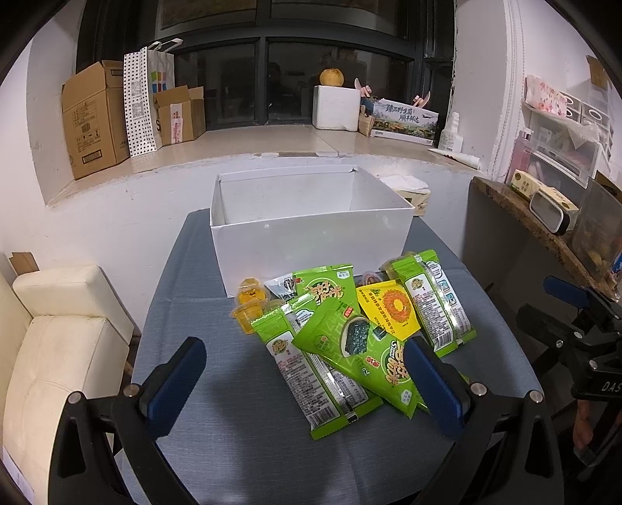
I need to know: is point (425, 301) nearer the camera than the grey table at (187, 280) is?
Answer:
Yes.
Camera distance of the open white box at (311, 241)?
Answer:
Approx. 0.311 meters.
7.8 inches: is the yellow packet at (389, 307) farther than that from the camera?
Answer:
Yes.
